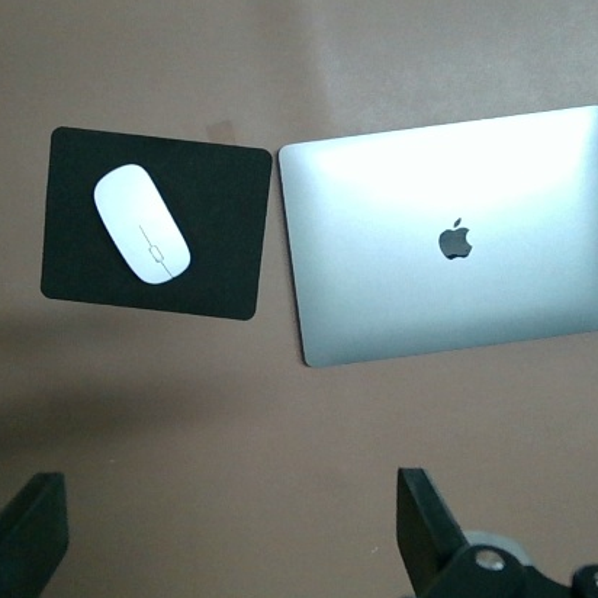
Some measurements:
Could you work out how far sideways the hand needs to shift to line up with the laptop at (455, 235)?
right by 18.1 centimetres

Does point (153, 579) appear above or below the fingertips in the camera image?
below

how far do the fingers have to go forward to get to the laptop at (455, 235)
about 36.5 centimetres

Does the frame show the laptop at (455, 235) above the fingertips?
yes

